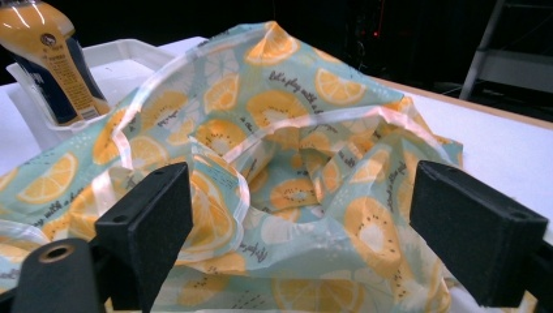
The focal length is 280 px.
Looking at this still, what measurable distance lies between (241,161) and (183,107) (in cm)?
6.1

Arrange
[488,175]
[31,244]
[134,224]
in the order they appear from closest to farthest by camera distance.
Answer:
[134,224] → [31,244] → [488,175]

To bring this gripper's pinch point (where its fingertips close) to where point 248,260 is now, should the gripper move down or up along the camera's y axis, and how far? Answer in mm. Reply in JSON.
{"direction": "down", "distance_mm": 41}

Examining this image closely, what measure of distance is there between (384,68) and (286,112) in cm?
204.0

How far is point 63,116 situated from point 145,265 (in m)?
0.307

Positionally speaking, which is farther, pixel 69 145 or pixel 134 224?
pixel 69 145

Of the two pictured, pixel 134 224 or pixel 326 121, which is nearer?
pixel 134 224

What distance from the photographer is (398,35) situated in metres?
1.758

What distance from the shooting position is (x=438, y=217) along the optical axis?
0.077 m

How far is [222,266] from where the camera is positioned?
12.7 centimetres

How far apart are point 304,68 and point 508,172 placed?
21.9 cm

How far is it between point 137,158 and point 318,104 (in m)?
0.118

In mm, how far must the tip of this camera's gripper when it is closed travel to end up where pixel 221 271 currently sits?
57

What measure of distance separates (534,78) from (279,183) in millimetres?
1609

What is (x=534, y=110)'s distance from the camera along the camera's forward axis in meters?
1.601

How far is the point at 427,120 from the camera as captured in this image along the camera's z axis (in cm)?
33.4

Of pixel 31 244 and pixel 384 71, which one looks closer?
pixel 31 244

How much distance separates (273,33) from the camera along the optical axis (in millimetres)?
191

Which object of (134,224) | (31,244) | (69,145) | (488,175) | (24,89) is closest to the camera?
(134,224)

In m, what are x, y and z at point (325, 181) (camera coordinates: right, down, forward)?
(0.036, 0.019, 0.207)

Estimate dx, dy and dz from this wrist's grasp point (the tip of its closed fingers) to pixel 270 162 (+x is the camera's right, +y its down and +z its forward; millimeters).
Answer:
(-14, -1, 139)

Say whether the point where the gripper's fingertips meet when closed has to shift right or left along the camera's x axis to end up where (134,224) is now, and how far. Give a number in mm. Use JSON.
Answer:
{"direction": "left", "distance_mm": 39}

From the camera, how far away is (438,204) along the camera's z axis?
0.078 meters

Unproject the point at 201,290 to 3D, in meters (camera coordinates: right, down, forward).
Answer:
(-0.038, 0.069, 0.145)

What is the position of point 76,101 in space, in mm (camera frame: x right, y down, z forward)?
(-206, -57, 290)

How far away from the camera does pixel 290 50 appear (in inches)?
7.35

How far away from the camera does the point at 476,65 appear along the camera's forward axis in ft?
4.508
